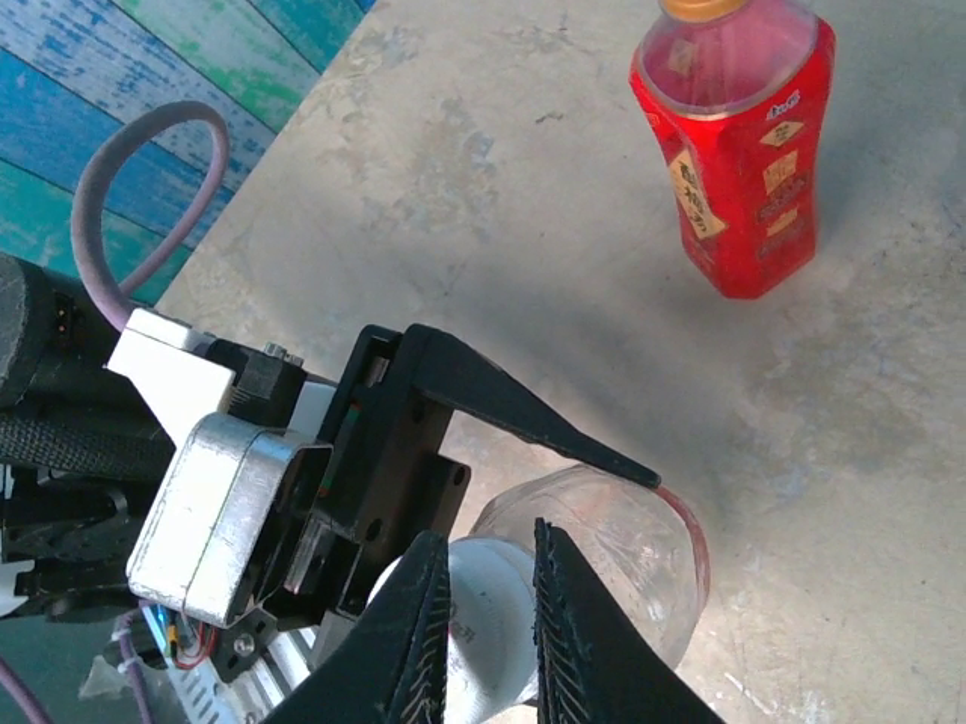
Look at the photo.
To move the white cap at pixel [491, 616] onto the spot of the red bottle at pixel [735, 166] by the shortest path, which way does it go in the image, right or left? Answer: right
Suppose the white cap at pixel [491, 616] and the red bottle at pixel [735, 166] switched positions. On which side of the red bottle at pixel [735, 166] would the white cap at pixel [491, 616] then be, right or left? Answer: right
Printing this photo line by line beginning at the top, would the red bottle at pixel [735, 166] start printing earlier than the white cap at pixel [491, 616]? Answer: yes
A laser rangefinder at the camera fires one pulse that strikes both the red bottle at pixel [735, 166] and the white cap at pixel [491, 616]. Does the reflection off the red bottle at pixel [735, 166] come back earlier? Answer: no
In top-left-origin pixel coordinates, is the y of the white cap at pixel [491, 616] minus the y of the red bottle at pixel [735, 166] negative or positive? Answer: positive
